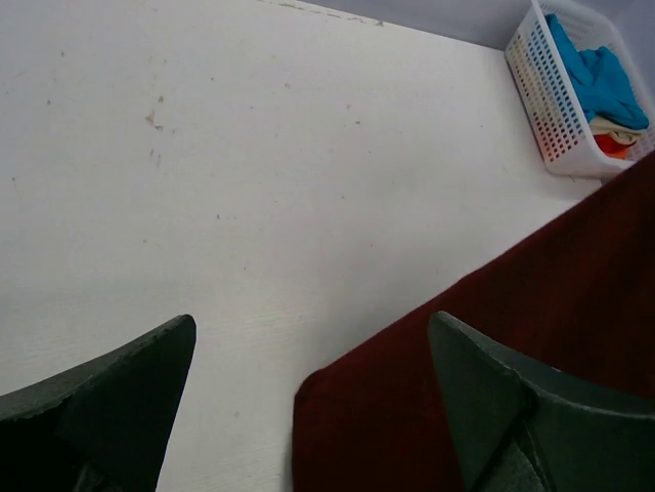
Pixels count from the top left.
Input: Would you say point x=386, y=120 is behind the white basket at x=543, y=103, depth-wise, from the camera's view?
Output: no
Input: Depth-wise, how much farther is point x=362, y=206 than point x=603, y=400?
Output: 44.3 cm more distance.
Input: Estimate the camera's range to the bright blue shirt at x=599, y=77.
Output: Somewhere near 71.8 cm.
Input: Point x=273, y=295 vs point x=419, y=193: is the first one nearer the camera?
Output: yes
Input: Is point x=294, y=403 or point x=302, y=109 the nearer one?
Output: Looks like point x=294, y=403.
Input: Tell me how far it is between the white basket at x=543, y=103 and the bright blue shirt at x=599, y=77.
Output: Just about 13.5 cm.
